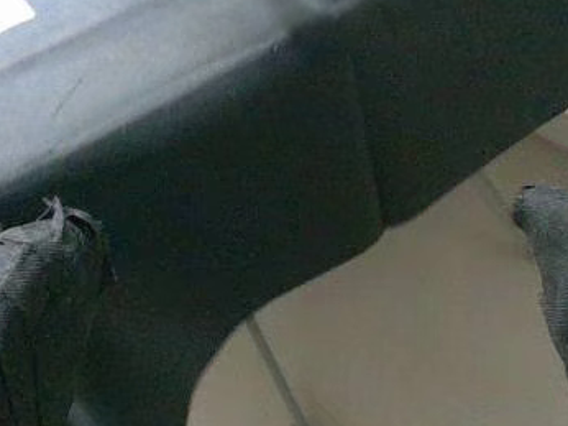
viewer distance to the point at column 18, row 393 (centimeters) = 7.4
depth to the point at column 51, row 124 (centimeters) = 25.8
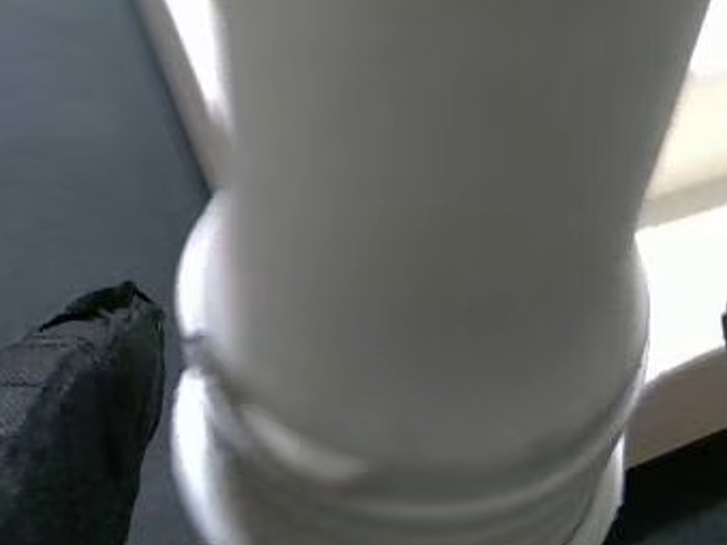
viewer distance to the point at column 118, row 56 (centimeters) = 20.4
depth to the point at column 467, row 343 (centimeters) = 6.9
